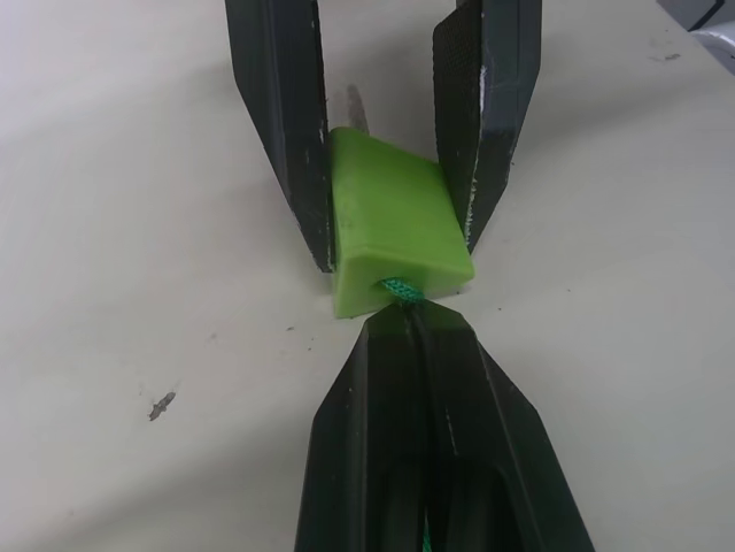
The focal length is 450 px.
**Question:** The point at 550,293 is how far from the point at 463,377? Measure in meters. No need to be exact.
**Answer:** 0.04m

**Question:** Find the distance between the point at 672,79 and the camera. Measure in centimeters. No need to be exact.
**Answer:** 12cm

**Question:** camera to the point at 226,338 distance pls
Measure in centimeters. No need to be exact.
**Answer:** 10cm

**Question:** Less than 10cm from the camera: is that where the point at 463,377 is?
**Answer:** Yep

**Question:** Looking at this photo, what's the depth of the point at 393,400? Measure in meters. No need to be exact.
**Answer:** 0.06m

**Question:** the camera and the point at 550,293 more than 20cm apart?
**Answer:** Nope

